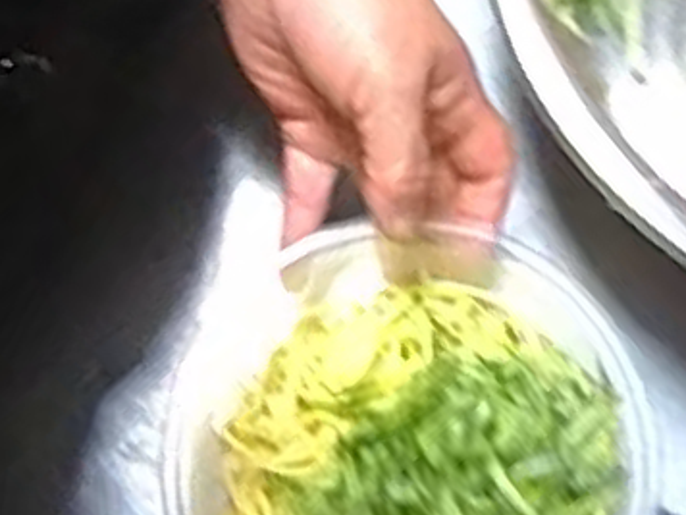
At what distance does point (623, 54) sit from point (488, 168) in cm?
13.3

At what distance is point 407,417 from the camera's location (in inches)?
17.20

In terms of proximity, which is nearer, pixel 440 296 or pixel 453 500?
pixel 453 500

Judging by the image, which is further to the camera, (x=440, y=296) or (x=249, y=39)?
(x=440, y=296)

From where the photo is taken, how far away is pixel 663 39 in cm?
54.2

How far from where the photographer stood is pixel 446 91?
16.29 inches

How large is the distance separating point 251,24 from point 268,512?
17.3 cm

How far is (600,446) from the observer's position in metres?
0.430

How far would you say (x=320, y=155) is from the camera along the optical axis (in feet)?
1.468

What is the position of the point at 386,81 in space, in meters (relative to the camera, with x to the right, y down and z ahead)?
(0.014, -0.055, 0.386)

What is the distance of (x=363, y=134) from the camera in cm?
39.8

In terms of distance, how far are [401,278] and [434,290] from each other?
1.3cm

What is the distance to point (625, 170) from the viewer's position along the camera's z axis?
15.65 inches

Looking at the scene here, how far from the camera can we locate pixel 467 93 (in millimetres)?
420

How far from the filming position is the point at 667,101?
538mm

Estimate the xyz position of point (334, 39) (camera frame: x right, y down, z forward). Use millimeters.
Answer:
(-3, -68, 390)

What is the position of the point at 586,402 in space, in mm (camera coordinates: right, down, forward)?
(86, 51, 434)

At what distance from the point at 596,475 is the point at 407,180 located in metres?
0.124

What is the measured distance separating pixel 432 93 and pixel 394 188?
3.7 cm

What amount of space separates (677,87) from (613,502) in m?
0.202
